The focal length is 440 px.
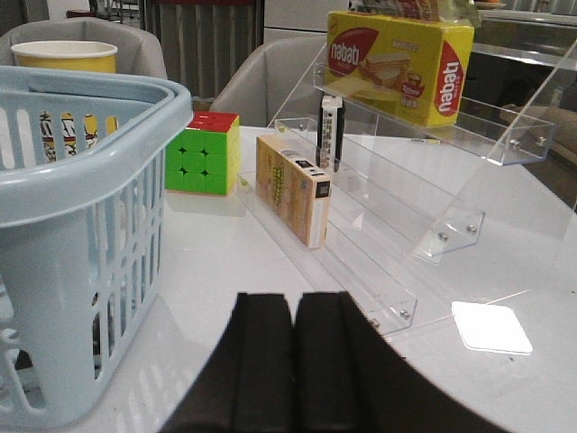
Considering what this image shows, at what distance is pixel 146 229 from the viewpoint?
333 millimetres

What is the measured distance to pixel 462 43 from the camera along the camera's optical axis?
0.396 metres

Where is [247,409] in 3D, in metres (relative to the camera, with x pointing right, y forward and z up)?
(-0.006, 0.074, -0.034)

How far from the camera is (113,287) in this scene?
28.2 cm

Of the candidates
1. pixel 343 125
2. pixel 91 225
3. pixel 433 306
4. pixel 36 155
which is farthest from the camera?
pixel 343 125

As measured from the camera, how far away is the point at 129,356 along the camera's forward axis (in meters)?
0.343

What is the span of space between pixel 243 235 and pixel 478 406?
0.956ft

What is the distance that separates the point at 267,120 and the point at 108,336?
85.4 centimetres

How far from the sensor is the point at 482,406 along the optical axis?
0.320m

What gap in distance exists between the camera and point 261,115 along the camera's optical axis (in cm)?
108.5

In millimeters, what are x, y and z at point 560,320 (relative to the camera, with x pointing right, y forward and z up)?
(252, 410, -105)

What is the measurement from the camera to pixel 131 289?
321mm

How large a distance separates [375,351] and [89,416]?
27.7 centimetres

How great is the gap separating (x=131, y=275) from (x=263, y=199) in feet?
0.936

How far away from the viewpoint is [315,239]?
48.5 cm

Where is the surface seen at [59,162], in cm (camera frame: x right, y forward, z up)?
(-9.7, 19.1, 1.8)

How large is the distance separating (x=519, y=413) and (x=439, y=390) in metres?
0.301

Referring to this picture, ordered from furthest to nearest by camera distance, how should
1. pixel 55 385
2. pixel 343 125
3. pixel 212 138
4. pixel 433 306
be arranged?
pixel 212 138 > pixel 343 125 > pixel 433 306 > pixel 55 385

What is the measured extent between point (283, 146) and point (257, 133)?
337 mm

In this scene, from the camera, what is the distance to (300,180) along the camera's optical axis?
47.5 centimetres

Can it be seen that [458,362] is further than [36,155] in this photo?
No

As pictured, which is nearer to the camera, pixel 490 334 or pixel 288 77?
pixel 490 334

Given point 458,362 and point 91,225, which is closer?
point 91,225
